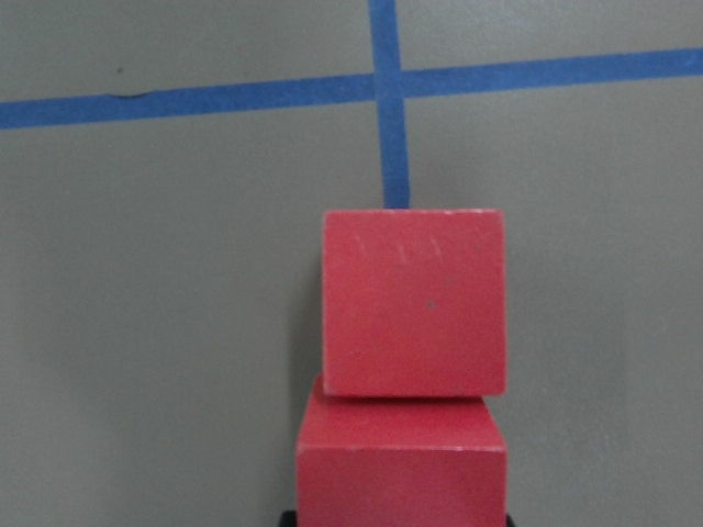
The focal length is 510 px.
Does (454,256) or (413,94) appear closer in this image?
(454,256)

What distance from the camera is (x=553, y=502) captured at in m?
0.19

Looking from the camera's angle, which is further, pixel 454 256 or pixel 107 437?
pixel 107 437

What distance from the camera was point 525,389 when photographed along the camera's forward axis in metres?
0.19

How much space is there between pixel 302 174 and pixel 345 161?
0.02 meters

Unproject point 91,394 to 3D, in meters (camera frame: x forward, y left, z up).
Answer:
(0.191, 0.098, -0.050)

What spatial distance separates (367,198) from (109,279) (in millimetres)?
102

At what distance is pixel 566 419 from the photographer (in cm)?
18.6

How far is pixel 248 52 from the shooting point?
18.8cm

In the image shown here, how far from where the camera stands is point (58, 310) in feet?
0.63

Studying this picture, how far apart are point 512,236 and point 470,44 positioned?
0.07 m

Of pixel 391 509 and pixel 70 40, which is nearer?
pixel 391 509

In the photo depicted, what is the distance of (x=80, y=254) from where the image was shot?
19.1cm

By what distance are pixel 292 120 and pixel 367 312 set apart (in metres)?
0.09

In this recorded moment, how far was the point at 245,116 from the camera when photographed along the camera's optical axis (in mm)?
188

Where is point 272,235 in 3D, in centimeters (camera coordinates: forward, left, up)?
(18.9, 2.9, 1.0)

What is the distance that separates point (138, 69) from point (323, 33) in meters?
0.07

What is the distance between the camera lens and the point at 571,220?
0.609 feet

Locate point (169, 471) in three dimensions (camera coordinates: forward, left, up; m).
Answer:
(0.191, 0.069, -0.079)

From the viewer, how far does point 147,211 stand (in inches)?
7.47

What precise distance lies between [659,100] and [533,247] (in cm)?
7.1
